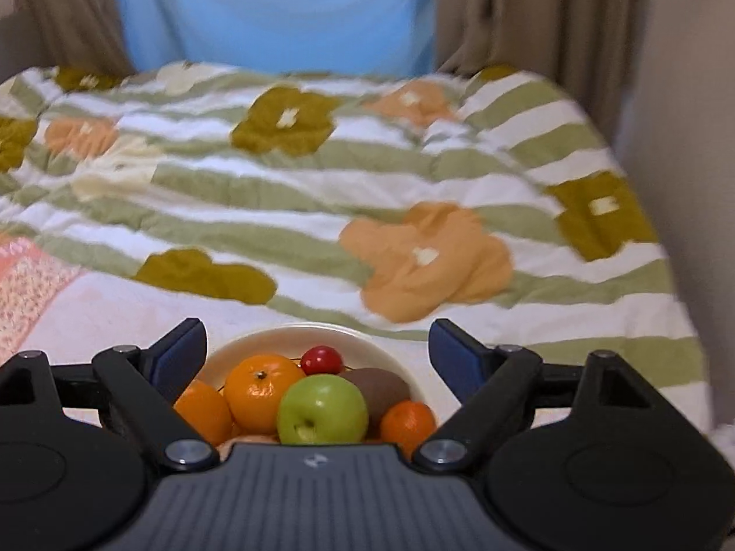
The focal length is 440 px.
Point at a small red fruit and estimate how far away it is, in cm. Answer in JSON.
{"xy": [318, 359], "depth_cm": 30.7}
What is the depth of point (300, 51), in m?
1.405
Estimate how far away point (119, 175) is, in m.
0.893
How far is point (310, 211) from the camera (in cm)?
77.5
